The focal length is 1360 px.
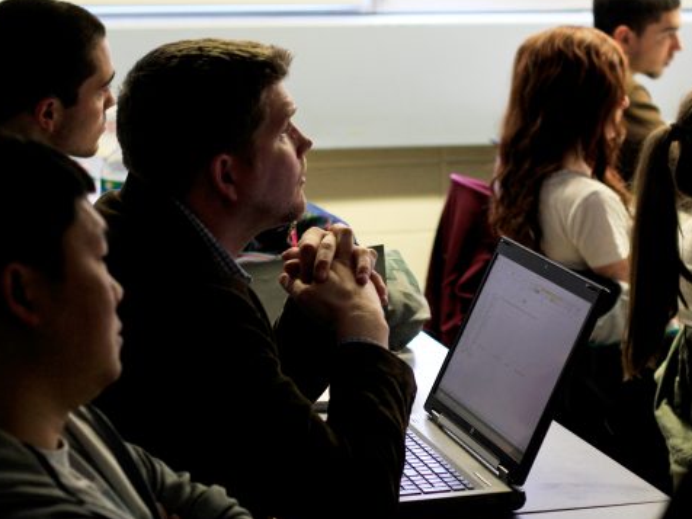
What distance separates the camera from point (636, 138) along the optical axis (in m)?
3.92

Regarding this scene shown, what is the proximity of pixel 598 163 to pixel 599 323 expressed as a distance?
1.52ft

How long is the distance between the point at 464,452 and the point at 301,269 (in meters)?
0.39

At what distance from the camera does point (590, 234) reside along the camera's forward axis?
3.14 metres

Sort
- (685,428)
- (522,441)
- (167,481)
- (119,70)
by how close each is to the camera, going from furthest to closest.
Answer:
(119,70)
(685,428)
(522,441)
(167,481)

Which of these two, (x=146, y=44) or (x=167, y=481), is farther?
(x=146, y=44)

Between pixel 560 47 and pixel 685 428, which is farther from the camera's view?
pixel 560 47

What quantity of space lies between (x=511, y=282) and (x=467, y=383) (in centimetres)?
17

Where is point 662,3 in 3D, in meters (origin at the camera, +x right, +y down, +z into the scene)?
(1.02, -0.82, 4.35)

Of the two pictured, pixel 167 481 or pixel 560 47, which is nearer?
pixel 167 481

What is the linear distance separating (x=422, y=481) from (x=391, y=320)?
0.67 metres

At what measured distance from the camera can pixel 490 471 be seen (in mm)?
1885

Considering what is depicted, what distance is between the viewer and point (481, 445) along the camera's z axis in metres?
1.94

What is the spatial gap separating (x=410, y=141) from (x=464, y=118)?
0.21 meters

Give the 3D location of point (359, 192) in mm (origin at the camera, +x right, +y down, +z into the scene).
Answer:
(49, -237, 4816)

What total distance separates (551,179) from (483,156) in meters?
1.62

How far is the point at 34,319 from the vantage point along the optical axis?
1.18 m

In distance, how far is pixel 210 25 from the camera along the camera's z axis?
4.49 m

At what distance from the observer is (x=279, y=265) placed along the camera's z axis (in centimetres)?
242

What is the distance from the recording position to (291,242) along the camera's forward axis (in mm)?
2587

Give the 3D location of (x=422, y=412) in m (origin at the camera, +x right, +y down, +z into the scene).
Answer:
(0.12, 0.24, 2.17)

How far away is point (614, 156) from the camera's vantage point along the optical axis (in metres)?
3.35

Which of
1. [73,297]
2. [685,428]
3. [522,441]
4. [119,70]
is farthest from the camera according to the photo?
[119,70]
